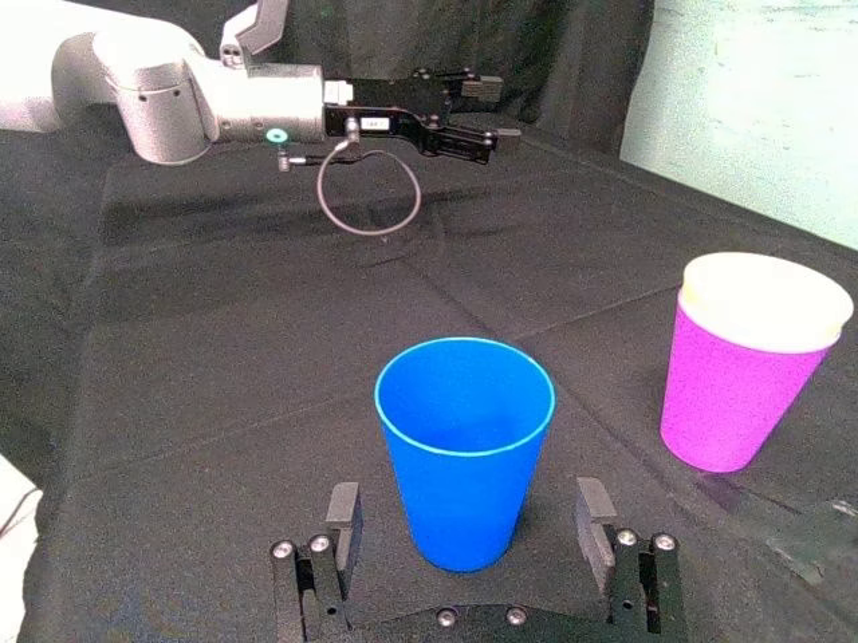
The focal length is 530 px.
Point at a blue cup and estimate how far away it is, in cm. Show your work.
Pixel: (463, 402)
Opposite edges: (448, 337), (506, 548)
Size in the image = √((506 − 448)² + (548 − 337)²) = 219 px
True size ≈ 8.9 cm
Distance = focal length × true size / size in the image = 530 × 8.9 / 219 = 21.5 cm
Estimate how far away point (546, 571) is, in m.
0.217
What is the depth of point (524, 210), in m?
0.536
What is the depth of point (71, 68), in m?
0.369
